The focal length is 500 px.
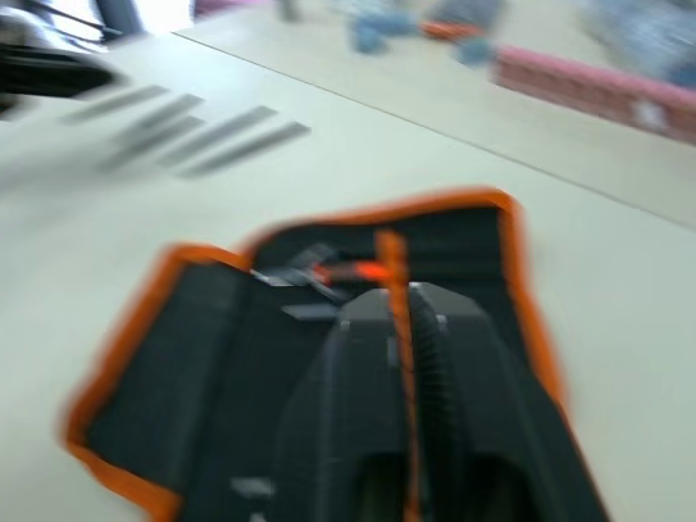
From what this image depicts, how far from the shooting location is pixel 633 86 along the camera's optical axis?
1.173 ft

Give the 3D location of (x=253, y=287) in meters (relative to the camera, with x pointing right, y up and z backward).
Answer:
(-0.051, -0.015, -0.273)

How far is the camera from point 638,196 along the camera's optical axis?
0.297 metres

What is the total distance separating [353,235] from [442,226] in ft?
0.171

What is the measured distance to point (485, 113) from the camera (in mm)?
411

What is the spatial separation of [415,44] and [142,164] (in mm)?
334

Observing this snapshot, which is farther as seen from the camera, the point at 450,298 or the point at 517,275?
the point at 517,275

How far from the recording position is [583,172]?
32.4cm

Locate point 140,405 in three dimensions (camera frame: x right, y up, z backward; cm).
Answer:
(-9.3, -6.5, -22.2)

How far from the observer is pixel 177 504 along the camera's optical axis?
0.611ft

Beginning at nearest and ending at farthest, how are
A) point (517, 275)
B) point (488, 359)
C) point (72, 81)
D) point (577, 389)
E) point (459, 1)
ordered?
point (488, 359), point (577, 389), point (517, 275), point (72, 81), point (459, 1)

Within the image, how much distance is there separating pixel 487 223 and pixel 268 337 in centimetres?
13.5

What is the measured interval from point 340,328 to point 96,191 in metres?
0.367

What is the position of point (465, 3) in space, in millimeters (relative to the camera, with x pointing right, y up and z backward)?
(153, 335, -649)

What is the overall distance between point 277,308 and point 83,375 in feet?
0.322

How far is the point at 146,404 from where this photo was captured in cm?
22.2

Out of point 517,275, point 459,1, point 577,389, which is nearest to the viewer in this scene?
point 577,389

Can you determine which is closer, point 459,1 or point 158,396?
point 158,396

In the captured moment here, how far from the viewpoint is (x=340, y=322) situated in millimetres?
80

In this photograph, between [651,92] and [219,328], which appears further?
[651,92]

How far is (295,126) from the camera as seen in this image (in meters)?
0.433

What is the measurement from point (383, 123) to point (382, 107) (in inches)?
1.32

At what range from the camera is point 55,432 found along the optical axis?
217mm
